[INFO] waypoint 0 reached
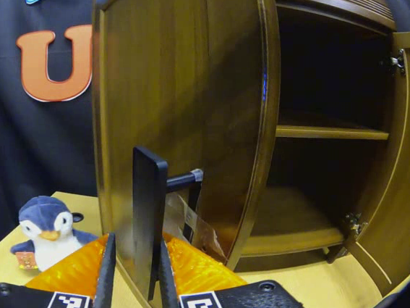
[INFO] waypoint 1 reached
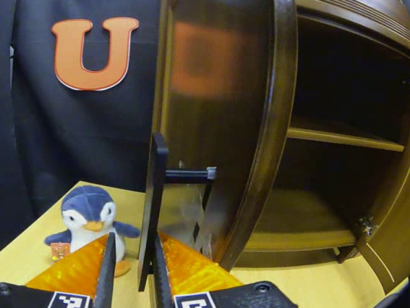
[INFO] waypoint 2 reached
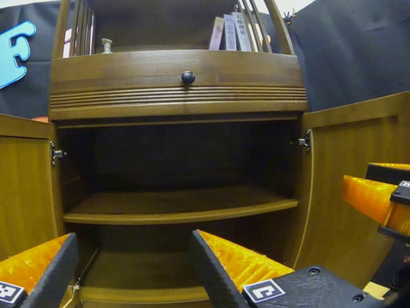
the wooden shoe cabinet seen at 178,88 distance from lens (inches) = 15.7
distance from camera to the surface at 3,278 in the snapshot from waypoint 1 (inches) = 10.3
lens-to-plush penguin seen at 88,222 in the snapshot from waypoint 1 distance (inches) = 12.7
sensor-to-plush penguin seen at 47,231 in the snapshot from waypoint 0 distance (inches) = 11.5
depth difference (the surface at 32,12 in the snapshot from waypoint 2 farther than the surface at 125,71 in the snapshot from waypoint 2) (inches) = 9.8
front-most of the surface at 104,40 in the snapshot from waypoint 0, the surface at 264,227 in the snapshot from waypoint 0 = surface at 104,40 in the snapshot from waypoint 0
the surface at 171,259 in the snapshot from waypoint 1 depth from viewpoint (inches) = 4.2
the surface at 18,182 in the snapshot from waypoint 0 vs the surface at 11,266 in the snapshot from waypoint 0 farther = surface at 18,182 in the snapshot from waypoint 0
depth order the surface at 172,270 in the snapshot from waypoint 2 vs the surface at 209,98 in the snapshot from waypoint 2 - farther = surface at 172,270 in the snapshot from waypoint 2
